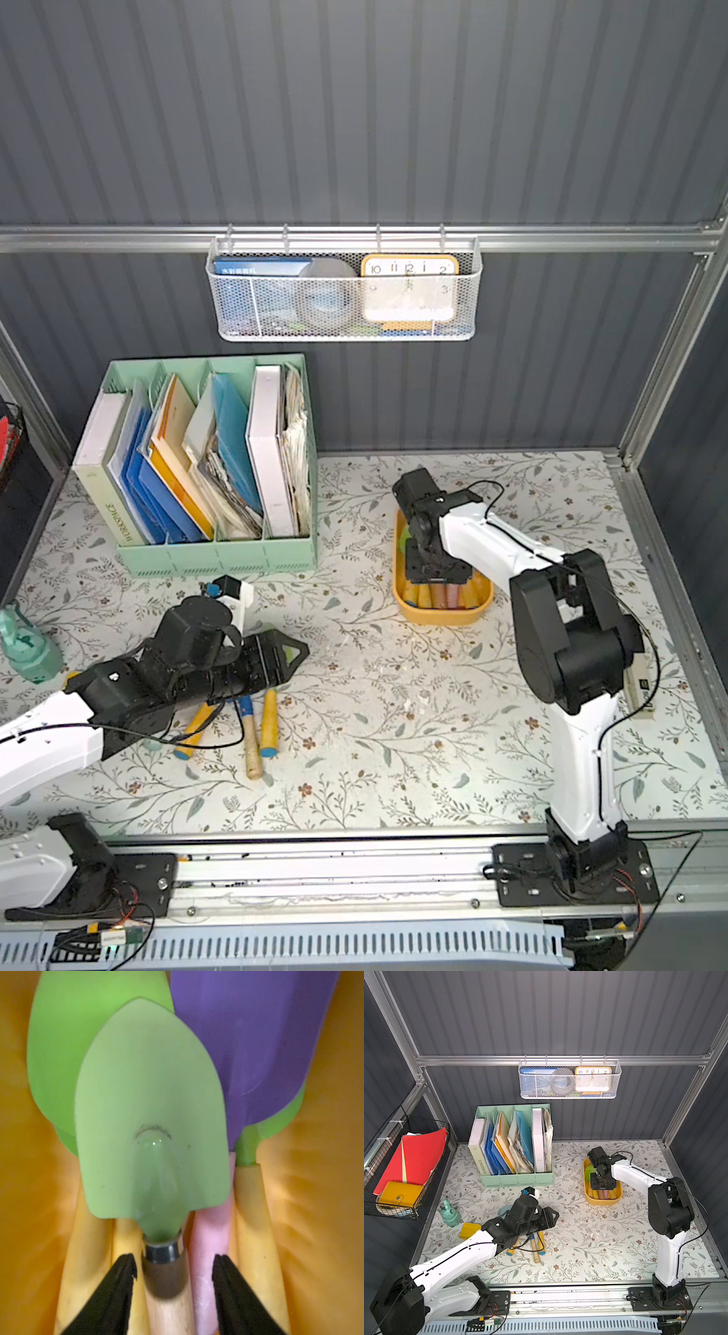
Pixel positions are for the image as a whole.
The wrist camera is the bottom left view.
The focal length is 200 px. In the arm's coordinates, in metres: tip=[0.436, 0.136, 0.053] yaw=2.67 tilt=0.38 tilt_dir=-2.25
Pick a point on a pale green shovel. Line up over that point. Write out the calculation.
Pale green shovel: at (146, 1113)
Going straight down, the gripper lands at: (177, 1265)
Offset right in the image ≈ -0.014 m
Offset up in the image ≈ 0.065 m
Image right, in the arm's axes = (cos(yaw), sin(yaw)) = (cos(2.67), sin(2.67)) = (-0.891, 0.454)
Image up, in the arm's axes = (-sin(yaw), cos(yaw)) = (-0.454, -0.891)
Move = offset right · image right + offset up · image up = -0.014 · (-0.891, 0.454) + 0.065 · (-0.454, -0.891) = (-0.017, -0.064) m
Goal = tip + move = (0.436, 0.136) + (-0.017, -0.064) = (0.419, 0.072) m
Distance to move = √((-0.017)² + (-0.064)²) = 0.066 m
Lined up before moving (within 0.02 m)? 0.066 ≥ 0.02, so no
